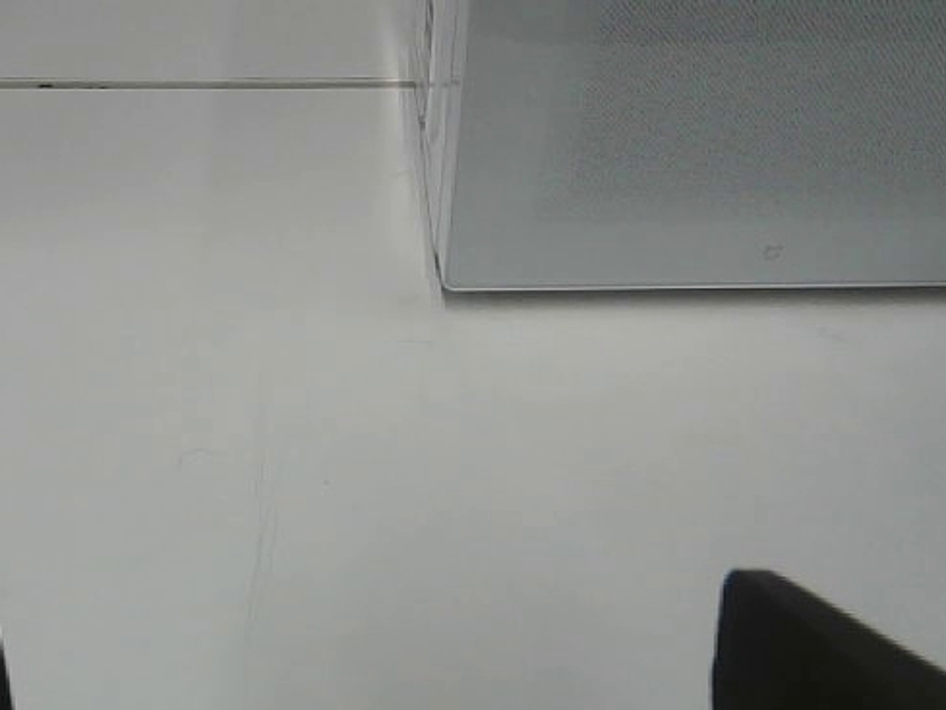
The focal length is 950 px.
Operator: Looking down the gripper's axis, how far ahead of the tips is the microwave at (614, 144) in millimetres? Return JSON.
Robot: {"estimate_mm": 384}
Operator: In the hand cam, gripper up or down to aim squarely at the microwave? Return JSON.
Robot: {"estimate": "up"}
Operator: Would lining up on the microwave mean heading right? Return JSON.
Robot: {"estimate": true}
